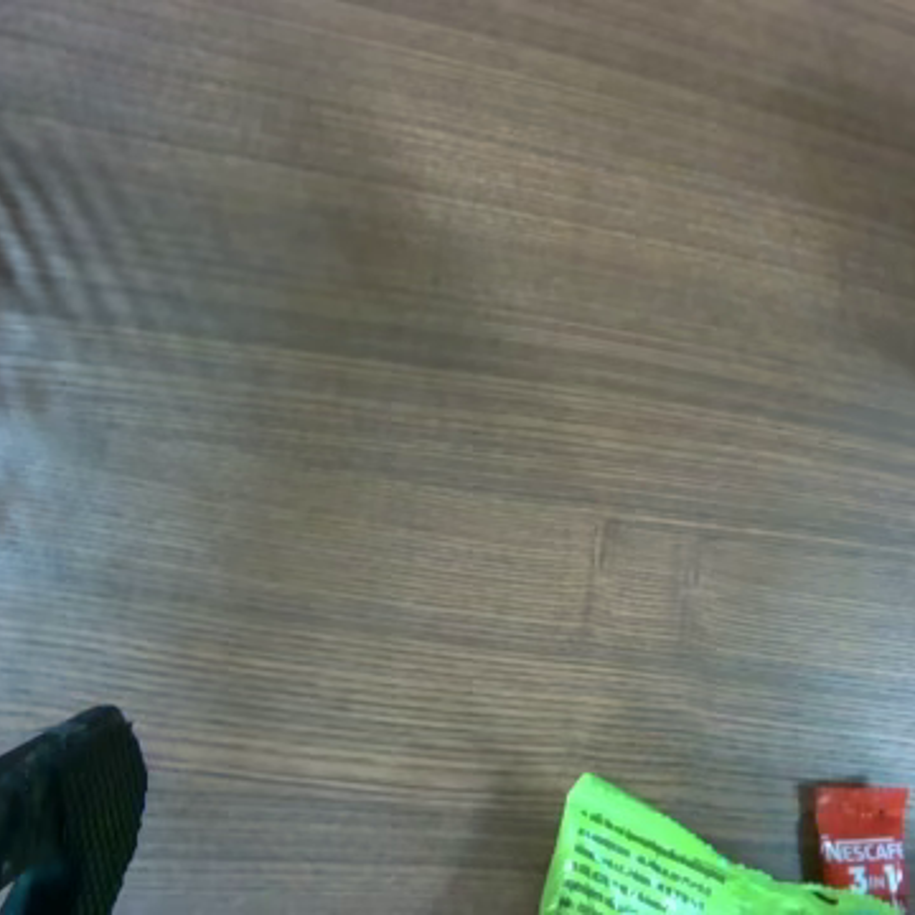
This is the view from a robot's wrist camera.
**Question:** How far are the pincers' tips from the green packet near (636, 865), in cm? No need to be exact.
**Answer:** 18 cm

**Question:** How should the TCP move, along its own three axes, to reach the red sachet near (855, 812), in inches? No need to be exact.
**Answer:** right 4 in, down 7 in, forward 5 in

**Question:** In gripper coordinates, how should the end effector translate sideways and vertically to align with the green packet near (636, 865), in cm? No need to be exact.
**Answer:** right 2 cm, down 15 cm

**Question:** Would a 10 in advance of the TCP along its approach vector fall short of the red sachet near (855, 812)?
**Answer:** no

